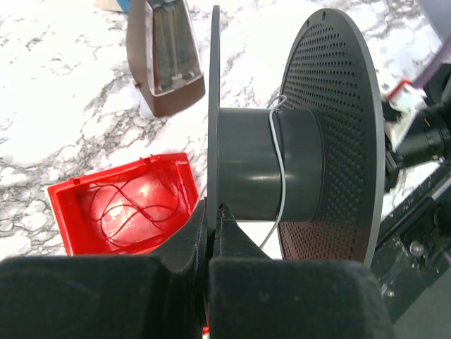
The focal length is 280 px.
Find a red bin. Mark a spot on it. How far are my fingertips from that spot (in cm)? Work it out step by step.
Where the fingertips would meet: pixel (215, 207), depth ≈ 14.9 cm
Red bin: pixel (60, 205), depth ≈ 33.5 cm
Ahead = object depth - fingertip depth = 33.5 - 14.9 = 18.6 cm
Right of the fingertips ≈ -19.9 cm
Down from the fingertips ≈ 2.1 cm
Distance = sqrt(ahead^2 + right^2 + down^2) = sqrt(18.6^2 + (-19.9)^2 + 2.1^2) = 27.3 cm
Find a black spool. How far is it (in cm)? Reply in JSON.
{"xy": [296, 141], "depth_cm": 15.9}
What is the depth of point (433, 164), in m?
0.55
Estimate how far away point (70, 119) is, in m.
0.41
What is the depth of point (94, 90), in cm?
42.6
